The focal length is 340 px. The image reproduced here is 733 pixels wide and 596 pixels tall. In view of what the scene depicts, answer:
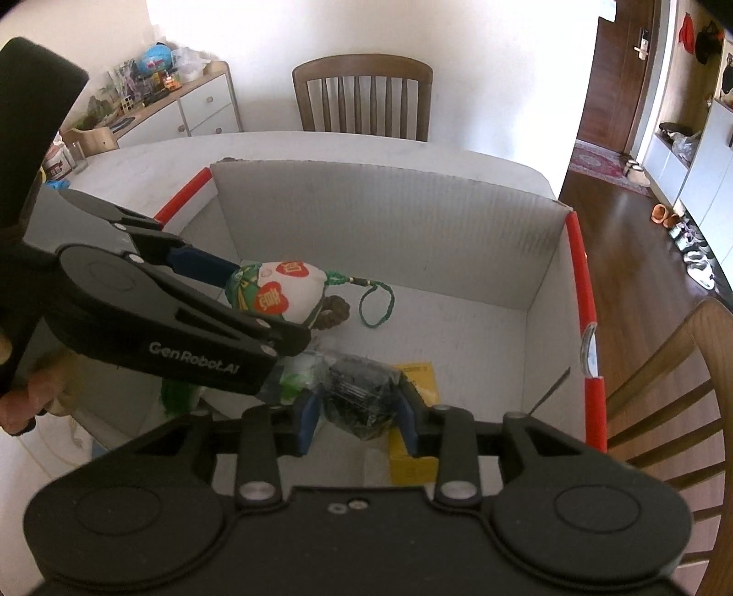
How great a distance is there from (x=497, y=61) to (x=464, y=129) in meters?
0.28

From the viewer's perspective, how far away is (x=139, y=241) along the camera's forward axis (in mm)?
148

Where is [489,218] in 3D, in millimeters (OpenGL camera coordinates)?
(87, 63, -211)

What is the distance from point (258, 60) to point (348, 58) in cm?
37.7

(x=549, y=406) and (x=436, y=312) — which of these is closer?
(x=549, y=406)

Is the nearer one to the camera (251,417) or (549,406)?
(251,417)

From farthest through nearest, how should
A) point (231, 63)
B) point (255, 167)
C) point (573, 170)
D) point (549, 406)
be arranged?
point (573, 170)
point (231, 63)
point (255, 167)
point (549, 406)

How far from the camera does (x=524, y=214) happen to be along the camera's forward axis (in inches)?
7.77

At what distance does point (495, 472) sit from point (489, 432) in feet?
0.41

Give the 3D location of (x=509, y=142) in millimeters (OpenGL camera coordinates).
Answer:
(521, 595, -1001)

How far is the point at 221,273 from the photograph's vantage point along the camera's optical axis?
0.21 m

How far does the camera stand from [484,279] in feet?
0.83

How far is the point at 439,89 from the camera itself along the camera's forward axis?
36.52 inches

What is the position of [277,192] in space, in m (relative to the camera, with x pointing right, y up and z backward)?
(-0.064, 0.093, -0.248)

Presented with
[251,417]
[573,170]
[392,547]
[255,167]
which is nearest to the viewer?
[392,547]

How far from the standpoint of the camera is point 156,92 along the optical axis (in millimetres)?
840

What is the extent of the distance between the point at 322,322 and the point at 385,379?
11.2 cm

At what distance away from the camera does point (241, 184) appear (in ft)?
0.82

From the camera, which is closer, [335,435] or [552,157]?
[335,435]

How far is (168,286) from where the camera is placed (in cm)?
11.6

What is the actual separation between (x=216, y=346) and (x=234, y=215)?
8.14 inches

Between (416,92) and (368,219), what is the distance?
91.1 centimetres

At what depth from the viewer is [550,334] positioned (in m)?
0.19
